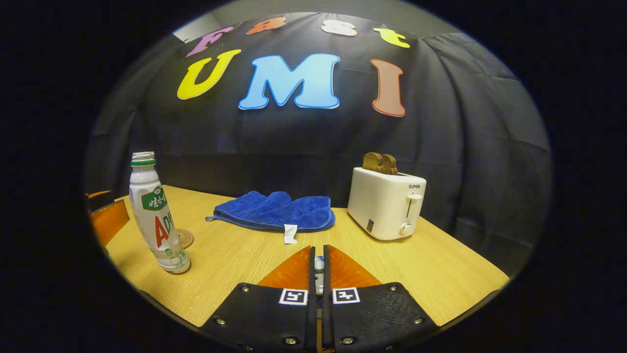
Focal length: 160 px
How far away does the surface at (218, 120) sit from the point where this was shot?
45.4cm
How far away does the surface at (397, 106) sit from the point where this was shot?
48.1cm
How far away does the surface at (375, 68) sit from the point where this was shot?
45.0cm
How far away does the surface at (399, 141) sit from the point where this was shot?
50.8cm
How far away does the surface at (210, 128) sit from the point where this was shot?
45.7cm
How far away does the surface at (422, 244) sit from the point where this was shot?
26.6cm
